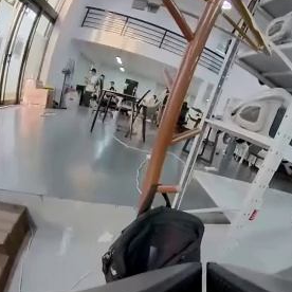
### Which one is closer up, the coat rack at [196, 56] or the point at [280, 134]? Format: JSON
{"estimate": "coat rack at [196, 56]"}

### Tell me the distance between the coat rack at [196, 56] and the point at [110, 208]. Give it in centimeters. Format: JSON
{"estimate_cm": 105.5}

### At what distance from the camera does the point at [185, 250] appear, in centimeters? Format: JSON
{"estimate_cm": 33.0}

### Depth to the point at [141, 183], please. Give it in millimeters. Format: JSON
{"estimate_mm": 1490}

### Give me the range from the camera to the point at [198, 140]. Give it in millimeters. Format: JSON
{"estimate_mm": 968}

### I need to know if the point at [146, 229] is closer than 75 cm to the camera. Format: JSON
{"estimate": true}

